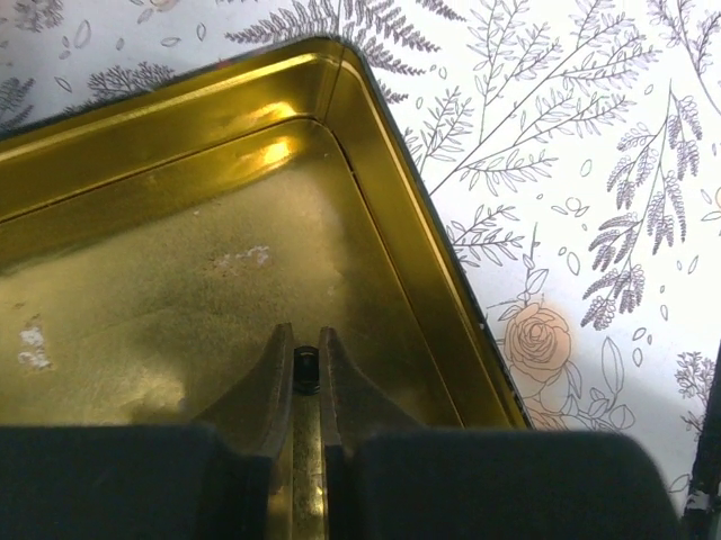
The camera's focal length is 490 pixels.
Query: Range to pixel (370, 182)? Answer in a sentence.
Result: Its depth is about 6.4 inches.
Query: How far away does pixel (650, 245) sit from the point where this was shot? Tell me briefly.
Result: About 7.8 inches.
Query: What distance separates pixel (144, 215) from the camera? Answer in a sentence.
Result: The camera is 6.2 inches from pixel (144, 215).
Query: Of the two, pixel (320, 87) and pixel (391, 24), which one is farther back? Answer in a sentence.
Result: It would be pixel (391, 24).
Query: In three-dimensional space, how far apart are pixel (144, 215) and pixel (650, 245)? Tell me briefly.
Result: Straight line: 7.5 inches.
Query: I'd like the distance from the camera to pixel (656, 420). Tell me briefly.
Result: About 7.3 inches.
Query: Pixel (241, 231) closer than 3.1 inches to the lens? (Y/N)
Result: N.
